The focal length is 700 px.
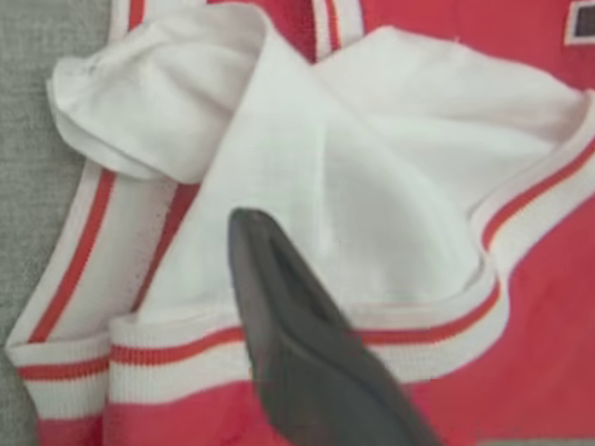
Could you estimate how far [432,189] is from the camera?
0.533ft

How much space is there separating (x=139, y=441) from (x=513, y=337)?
0.316ft

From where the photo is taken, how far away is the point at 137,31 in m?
0.15

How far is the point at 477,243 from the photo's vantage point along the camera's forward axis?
0.17 metres

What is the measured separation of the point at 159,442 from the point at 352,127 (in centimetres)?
7.6

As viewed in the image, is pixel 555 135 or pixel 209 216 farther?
pixel 555 135

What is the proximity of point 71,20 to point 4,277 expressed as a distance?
6.2cm

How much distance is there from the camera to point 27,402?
0.470 feet

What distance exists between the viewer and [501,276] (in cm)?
18.4

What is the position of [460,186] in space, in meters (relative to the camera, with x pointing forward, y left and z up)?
(0.181, -0.036, 0.009)

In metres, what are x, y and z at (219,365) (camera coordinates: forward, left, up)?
(0.143, 0.015, -0.029)

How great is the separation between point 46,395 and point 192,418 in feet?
0.10

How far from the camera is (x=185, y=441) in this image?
0.472 feet

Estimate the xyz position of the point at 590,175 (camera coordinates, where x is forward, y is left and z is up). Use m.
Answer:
(0.191, -0.066, 0.012)

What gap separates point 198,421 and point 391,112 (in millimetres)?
82

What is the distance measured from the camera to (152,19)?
0.15 m

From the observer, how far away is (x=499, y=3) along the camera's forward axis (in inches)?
8.23

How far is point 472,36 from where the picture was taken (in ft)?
0.67

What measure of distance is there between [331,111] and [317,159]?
1.0cm

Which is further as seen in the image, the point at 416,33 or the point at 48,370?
the point at 416,33
